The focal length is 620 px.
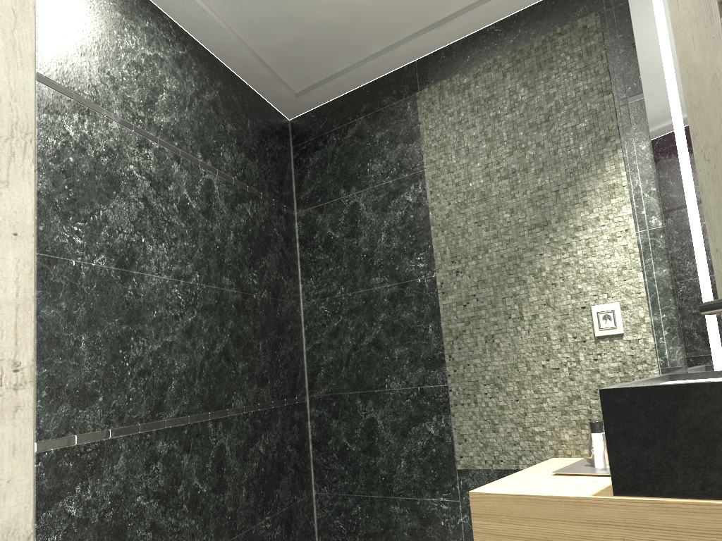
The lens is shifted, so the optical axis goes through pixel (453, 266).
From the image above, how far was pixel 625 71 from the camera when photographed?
260 cm

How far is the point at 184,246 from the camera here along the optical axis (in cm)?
259

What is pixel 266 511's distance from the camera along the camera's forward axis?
2984mm

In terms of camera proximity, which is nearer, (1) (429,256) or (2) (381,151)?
(1) (429,256)

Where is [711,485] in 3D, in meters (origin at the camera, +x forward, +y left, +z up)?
(1.72, -0.72, -0.61)

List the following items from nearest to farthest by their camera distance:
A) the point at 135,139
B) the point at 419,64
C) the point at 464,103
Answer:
the point at 135,139 < the point at 464,103 < the point at 419,64

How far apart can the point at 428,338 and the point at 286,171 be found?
4.72 ft

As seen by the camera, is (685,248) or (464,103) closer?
(685,248)

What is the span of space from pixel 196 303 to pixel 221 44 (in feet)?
4.18

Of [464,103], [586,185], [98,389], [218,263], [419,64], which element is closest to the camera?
[98,389]

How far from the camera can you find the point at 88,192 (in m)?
2.08

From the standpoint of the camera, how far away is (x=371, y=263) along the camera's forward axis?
3398 millimetres

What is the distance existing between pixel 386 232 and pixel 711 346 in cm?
176

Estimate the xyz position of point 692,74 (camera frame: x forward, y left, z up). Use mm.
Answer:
(1149, -447, 358)

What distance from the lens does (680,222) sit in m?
2.38

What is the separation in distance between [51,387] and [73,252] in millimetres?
433

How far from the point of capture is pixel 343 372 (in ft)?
11.4

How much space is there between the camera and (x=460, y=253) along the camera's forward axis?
304 centimetres

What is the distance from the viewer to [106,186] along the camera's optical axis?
2.17 meters

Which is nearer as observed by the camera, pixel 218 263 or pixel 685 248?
pixel 685 248

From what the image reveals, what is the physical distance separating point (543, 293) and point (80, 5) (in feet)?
6.84

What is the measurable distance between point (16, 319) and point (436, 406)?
268cm

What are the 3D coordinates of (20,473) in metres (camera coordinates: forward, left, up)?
(0.47, 0.33, -0.16)
